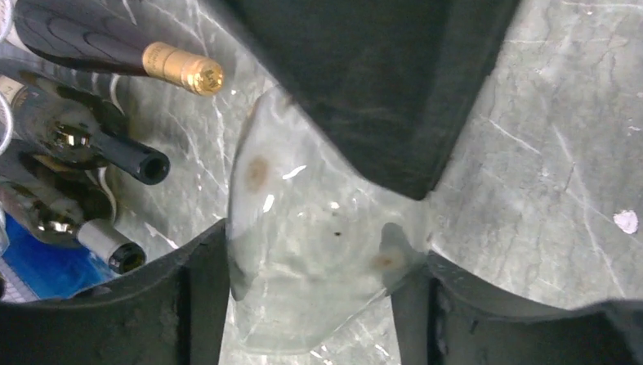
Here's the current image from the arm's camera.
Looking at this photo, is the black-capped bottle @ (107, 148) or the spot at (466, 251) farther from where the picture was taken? black-capped bottle @ (107, 148)
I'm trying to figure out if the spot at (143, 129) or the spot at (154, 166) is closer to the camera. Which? spot at (154, 166)
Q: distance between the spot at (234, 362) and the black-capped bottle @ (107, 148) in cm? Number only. 22.0
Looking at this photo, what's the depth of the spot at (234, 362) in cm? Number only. 31.4
